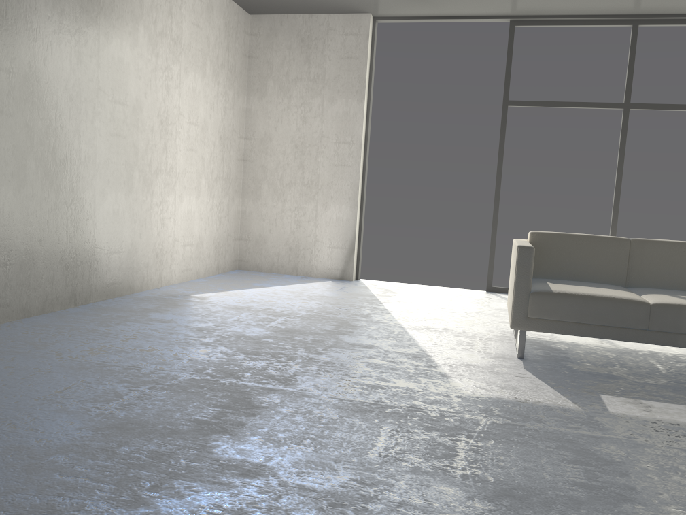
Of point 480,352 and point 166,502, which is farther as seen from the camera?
point 480,352

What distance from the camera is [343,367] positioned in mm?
2785

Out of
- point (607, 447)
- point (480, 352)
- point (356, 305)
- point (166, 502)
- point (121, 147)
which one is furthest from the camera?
point (356, 305)

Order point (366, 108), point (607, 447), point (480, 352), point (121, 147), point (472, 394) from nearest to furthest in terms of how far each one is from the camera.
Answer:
point (607, 447) < point (472, 394) < point (480, 352) < point (121, 147) < point (366, 108)

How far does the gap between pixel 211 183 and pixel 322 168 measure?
3.53ft

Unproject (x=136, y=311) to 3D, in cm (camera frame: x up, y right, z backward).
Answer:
(-33, -127, -371)

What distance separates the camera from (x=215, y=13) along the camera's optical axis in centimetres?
517

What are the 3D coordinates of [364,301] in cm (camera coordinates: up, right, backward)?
(-34, 16, -465)

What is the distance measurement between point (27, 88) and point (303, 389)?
88.0 inches

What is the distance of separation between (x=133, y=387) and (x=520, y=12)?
15.1 feet

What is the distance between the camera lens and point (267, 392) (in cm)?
235

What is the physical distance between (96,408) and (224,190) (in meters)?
3.76

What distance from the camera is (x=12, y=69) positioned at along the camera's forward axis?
122 inches

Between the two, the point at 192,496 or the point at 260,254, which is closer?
the point at 192,496

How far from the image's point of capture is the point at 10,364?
249 centimetres

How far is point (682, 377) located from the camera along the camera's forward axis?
300 centimetres

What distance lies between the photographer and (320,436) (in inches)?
76.9

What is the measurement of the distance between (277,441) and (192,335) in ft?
4.78

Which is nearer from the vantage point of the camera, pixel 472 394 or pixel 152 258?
pixel 472 394

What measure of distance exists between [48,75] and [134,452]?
2473mm

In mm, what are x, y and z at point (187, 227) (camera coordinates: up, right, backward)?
(249, -1296, -5017)

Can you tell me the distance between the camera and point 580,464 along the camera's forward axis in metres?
1.86

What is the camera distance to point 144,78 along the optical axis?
4242 mm
